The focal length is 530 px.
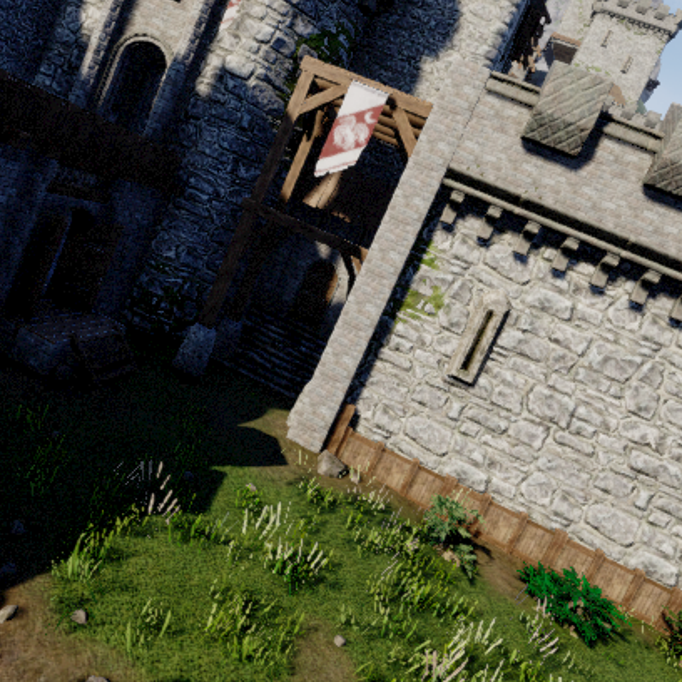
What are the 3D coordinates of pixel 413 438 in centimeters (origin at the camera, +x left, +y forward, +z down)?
(-191, 1485, 255)

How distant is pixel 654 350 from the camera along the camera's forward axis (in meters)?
13.7

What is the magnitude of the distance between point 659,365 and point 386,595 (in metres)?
8.90

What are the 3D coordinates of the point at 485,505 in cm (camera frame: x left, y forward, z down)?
(-370, 1459, 417)

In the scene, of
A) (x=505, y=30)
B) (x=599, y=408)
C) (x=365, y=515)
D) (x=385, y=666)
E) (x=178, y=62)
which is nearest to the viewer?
(x=385, y=666)

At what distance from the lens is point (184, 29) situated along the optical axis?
15.7 metres

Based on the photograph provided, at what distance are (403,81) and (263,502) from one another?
15.7m

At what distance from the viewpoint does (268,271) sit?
20.7 meters

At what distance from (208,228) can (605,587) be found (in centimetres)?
1516

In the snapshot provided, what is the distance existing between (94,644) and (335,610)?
3868mm

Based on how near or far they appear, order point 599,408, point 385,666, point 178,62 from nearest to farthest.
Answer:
point 385,666
point 599,408
point 178,62

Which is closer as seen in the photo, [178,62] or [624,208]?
[624,208]

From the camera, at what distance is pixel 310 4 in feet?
53.1

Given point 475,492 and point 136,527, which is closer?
point 136,527

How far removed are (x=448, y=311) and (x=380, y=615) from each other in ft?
24.4

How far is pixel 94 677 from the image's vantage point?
6233 millimetres

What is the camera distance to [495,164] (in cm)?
1309

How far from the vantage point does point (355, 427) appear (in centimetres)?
1503

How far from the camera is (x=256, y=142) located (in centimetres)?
1714

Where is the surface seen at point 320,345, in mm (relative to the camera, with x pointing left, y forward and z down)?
(835, 20317, 72)

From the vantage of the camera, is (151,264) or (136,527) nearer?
(136,527)

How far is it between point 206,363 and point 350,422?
478 centimetres

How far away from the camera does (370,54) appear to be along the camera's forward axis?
63.1 ft
